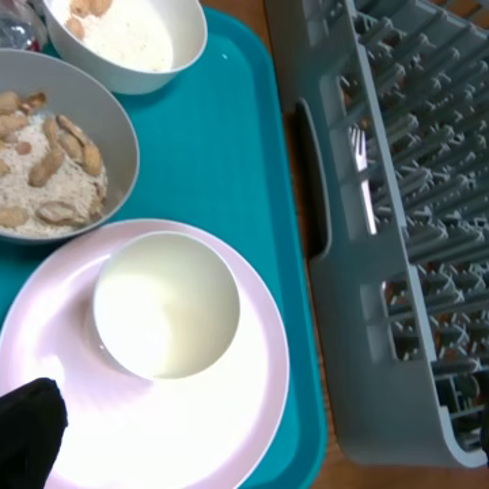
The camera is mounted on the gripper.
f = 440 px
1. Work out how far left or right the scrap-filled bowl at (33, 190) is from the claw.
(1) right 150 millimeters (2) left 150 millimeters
2
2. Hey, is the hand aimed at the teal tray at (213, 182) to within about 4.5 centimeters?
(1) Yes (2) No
2
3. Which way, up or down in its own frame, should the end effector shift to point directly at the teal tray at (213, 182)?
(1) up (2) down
2
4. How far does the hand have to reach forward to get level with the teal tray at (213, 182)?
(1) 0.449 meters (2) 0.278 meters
2
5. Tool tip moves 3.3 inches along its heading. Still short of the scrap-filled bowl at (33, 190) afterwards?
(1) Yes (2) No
1
